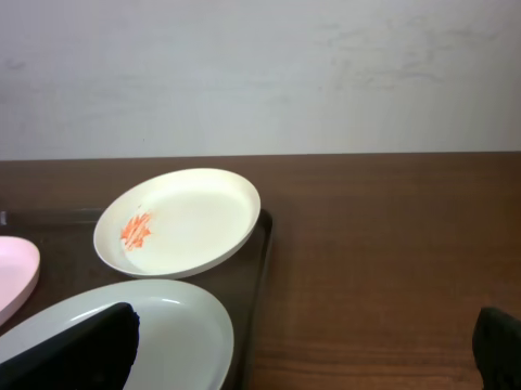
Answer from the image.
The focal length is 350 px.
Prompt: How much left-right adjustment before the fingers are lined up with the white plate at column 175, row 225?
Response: 6.3 inches to the left.

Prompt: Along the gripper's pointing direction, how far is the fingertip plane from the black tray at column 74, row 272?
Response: About 9.2 inches.

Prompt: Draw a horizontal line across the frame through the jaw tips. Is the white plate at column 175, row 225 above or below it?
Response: Above.

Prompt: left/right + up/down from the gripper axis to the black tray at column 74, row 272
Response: 9.8 inches to the left, then 6.4 inches down.

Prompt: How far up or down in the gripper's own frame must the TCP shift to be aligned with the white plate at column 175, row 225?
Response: 5.6 inches down.

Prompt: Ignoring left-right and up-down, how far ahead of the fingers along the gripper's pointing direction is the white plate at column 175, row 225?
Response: About 11.9 inches.

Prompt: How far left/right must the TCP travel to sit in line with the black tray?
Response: 9.8 inches to the left.

